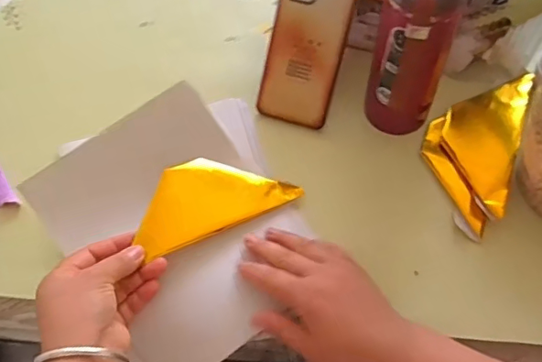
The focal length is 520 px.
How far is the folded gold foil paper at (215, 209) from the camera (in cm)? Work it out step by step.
Opposite edges: (144, 259), (302, 190)
True size ≈ 16.2 cm
Apparent size = √((302 - 144)² + (259 - 190)²) = 172 px
Depth = focal length · true size / apparent size = 520 · 16.2 / 172 = 49.0 cm
